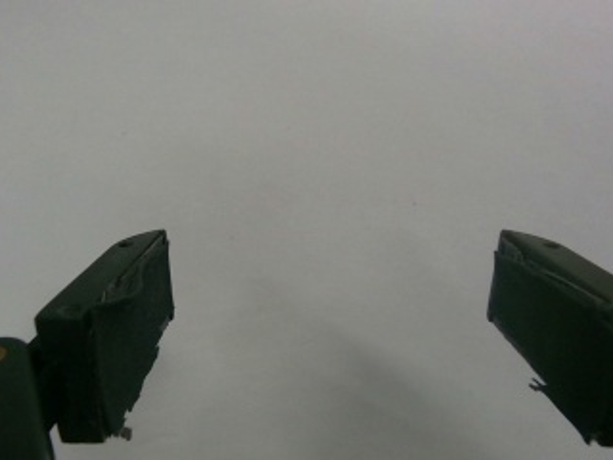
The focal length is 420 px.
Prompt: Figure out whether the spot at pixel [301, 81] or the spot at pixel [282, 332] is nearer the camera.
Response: The nearer one is the spot at pixel [282, 332].

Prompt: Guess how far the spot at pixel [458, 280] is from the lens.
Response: It's about 15.1 centimeters away.

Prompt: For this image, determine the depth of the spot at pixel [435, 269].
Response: The camera is 15.2 centimeters from the spot at pixel [435, 269].

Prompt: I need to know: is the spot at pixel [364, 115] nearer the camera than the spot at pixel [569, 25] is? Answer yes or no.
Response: Yes

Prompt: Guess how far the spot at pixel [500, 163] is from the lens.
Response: Depth: 19.0 centimeters.

